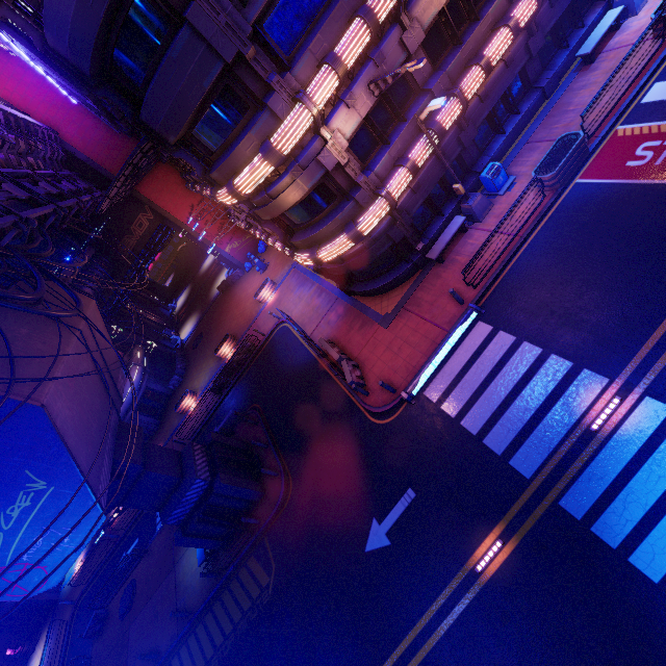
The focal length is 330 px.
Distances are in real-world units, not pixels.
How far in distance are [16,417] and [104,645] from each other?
2265 cm

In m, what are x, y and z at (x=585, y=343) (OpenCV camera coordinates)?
(8.08, 0.35, 10.66)

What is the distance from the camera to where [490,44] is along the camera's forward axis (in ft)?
45.0

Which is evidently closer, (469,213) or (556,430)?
(556,430)

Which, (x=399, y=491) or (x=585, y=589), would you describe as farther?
(x=399, y=491)

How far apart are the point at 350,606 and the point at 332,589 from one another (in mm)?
996

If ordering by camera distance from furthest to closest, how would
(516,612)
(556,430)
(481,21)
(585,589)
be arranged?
(481,21) > (556,430) > (516,612) > (585,589)

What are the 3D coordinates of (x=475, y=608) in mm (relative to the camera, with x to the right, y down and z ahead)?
(4046, 7839, 9484)

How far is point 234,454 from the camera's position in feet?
63.1

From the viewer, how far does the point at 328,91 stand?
1161 centimetres

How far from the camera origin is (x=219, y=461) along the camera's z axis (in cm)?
1750

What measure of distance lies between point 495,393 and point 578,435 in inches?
106

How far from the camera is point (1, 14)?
10742 millimetres

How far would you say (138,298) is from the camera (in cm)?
5031

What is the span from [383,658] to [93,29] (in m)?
21.2

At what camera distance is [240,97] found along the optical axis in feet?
39.1

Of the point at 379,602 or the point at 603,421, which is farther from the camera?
the point at 379,602

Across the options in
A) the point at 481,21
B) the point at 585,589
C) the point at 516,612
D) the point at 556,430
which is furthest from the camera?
the point at 481,21

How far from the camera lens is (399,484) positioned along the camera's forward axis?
12852 millimetres

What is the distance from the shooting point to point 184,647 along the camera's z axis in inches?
660

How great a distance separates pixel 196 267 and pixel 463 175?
1950 inches

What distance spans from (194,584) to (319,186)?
71.1ft

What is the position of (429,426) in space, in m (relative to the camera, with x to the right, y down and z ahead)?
(3.79, 3.67, 13.11)
